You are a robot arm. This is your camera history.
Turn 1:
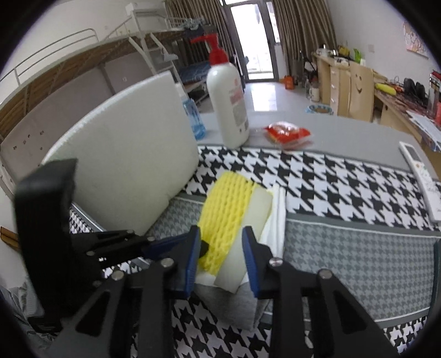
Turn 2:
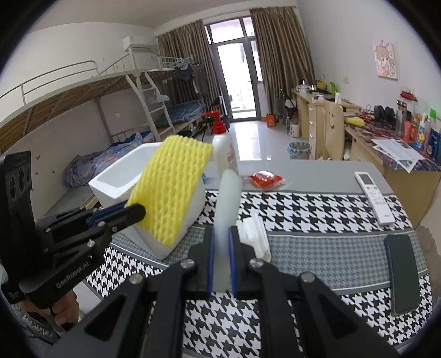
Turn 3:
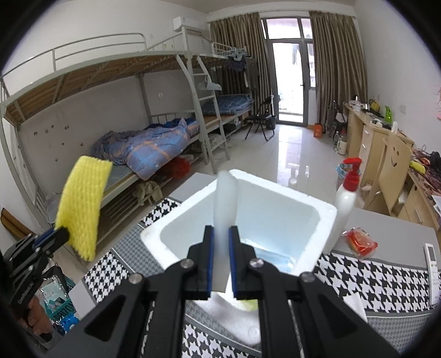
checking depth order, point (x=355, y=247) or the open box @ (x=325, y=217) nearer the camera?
That's the open box @ (x=325, y=217).
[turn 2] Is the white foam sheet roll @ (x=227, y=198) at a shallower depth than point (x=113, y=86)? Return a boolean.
True
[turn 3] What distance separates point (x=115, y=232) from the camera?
Its depth is about 1380 mm.
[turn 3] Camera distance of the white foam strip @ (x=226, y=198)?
The white foam strip @ (x=226, y=198) sits about 133 mm away.
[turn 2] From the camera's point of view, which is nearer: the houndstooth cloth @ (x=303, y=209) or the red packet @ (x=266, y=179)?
It looks like the houndstooth cloth is nearer.
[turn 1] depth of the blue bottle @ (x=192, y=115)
320 mm or so.
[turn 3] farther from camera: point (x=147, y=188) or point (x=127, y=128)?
Farther: point (x=127, y=128)
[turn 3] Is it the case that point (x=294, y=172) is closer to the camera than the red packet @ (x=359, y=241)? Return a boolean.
False
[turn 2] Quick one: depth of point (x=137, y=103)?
The depth is 2780 mm.
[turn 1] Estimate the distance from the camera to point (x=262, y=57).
Looks like 2744 mm.
